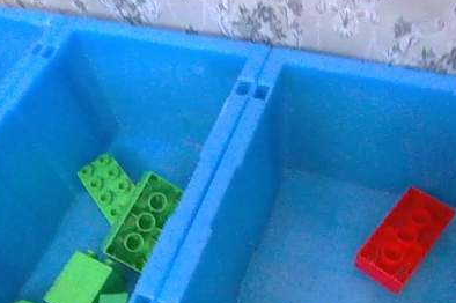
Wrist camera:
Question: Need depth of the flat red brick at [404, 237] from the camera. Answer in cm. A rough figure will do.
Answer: ~28 cm

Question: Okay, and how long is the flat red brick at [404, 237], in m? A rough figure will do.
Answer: ~0.07 m

